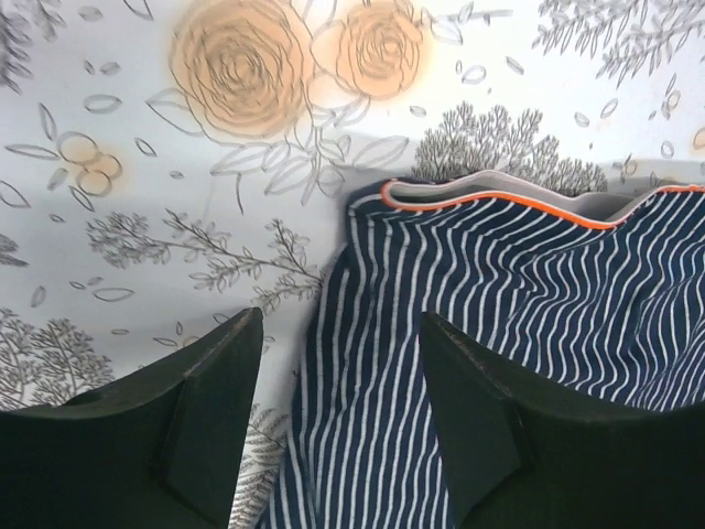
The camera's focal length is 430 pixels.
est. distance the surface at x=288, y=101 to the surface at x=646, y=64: 13 cm
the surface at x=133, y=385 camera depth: 8 cm
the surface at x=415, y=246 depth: 15 cm
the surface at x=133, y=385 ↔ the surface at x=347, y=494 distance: 15 cm
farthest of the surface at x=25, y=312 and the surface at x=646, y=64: the surface at x=646, y=64
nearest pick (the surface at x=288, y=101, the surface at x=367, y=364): the surface at x=288, y=101
